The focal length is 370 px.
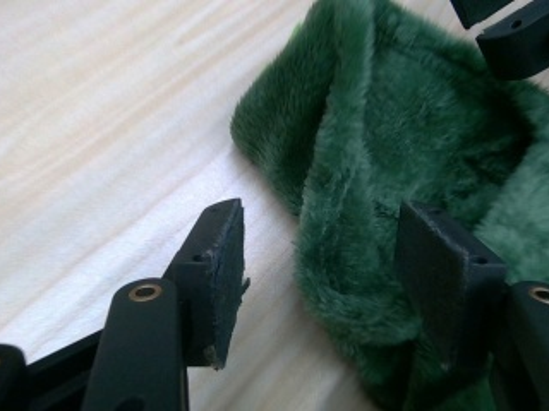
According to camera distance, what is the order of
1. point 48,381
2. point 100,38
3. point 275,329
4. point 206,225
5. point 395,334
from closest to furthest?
point 48,381
point 206,225
point 395,334
point 275,329
point 100,38

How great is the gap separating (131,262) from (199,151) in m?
0.053

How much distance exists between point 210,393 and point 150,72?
0.139m

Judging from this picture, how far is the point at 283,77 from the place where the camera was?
138mm

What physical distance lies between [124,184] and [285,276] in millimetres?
74

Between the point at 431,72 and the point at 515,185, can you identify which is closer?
the point at 515,185

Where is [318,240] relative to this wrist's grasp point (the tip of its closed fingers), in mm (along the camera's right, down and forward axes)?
(0, 5, 11)

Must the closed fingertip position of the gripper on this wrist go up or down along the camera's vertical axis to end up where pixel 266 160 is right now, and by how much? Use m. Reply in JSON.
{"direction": "up", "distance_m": 0.024}

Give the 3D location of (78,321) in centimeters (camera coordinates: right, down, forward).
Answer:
(-6.7, 3.9, 12.8)

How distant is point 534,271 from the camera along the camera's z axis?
9.0 cm

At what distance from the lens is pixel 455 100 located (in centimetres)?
15.2

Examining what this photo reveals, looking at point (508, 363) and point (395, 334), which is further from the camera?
point (395, 334)

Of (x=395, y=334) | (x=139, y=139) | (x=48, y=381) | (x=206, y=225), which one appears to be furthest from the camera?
(x=139, y=139)

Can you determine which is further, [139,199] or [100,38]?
[100,38]

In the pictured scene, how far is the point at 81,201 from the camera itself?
0.476 feet

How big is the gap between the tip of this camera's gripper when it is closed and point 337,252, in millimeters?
19

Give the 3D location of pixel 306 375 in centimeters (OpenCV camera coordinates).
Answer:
(1.1, 5.9, 12.8)

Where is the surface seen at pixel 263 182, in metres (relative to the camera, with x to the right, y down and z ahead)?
(-0.005, -0.010, 0.156)

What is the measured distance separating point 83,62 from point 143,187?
7.2cm

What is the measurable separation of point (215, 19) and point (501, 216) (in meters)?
0.164

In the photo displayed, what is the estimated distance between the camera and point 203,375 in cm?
12.4

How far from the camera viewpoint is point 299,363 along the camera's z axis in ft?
0.422

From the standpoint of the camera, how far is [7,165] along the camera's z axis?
148 mm

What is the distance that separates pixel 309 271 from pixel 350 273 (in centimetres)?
1.6

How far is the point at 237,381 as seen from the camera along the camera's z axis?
125 millimetres

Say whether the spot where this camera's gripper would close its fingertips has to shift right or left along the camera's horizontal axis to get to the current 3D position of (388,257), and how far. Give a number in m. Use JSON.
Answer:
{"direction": "right", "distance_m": 0.026}

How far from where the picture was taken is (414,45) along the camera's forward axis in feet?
0.488
